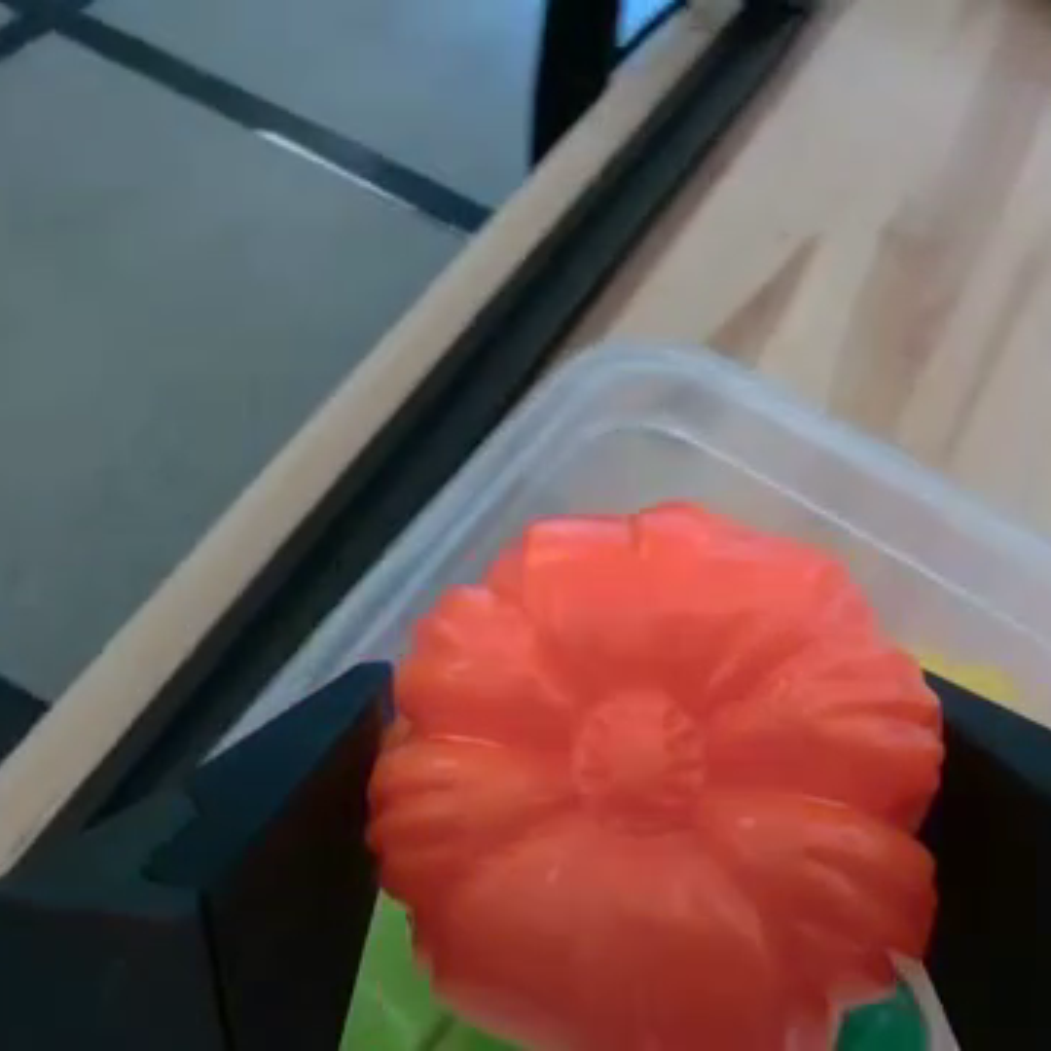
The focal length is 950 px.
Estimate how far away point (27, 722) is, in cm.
47.2
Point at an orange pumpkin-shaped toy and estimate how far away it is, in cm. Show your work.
Pixel: (655, 775)
Edges: (375, 778), (935, 778)
Size in pixels = 935 − 375 = 560 px
True size ≈ 4.6 cm
Distance from the camera = focal length × true size ÷ size in pixels = 950 × 4.6 ÷ 560 = 7.8 cm
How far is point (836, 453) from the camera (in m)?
0.18
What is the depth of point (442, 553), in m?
0.17
